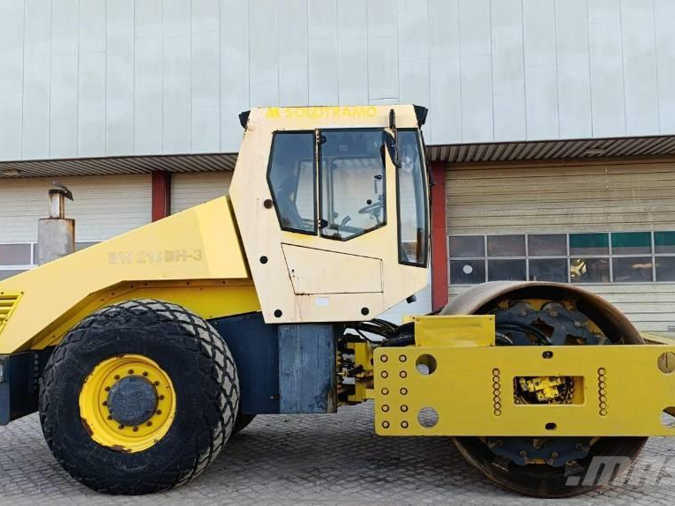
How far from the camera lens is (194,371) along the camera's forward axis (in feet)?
12.4

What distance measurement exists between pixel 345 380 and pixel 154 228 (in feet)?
6.10

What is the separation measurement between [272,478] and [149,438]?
102 cm

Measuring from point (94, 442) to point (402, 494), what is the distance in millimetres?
2166

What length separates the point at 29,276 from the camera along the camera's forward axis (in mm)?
4332

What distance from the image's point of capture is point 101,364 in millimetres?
3885

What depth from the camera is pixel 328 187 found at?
13.5ft

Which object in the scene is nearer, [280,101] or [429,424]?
[429,424]

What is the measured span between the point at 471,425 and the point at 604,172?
10.7 metres

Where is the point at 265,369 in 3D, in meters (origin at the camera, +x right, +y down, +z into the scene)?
(-0.54, 0.88, 4.16)

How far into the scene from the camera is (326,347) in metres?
4.11

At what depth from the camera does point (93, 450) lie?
382cm

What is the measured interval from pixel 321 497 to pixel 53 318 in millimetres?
2434

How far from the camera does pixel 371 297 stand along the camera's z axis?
159 inches

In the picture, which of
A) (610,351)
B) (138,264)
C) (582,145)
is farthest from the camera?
(582,145)

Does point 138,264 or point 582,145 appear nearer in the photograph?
point 138,264

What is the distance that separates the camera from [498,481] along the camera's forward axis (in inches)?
149

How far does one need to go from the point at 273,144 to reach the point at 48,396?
2393 mm

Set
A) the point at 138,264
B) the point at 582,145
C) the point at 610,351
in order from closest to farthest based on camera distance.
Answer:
1. the point at 610,351
2. the point at 138,264
3. the point at 582,145

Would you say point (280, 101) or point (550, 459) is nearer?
point (550, 459)

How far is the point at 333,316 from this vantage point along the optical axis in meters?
4.05

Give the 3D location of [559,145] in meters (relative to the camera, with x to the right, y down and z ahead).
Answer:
(4.66, -2.26, 11.35)

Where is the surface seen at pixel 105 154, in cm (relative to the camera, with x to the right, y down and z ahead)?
(-504, -214, 1214)
